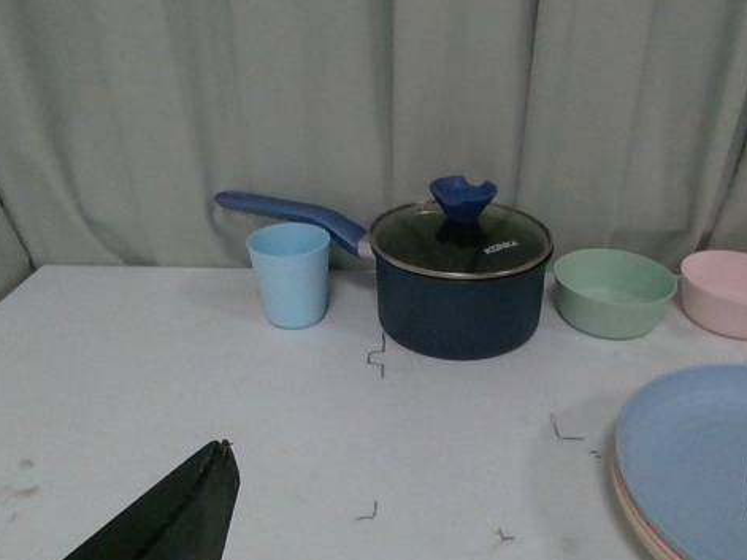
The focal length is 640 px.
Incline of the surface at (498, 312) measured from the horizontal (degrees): 84
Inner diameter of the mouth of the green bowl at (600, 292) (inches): 4.2
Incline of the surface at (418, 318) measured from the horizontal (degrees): 83
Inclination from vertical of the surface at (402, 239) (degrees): 85
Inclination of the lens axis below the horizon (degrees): 28
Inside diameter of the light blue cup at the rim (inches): 2.5
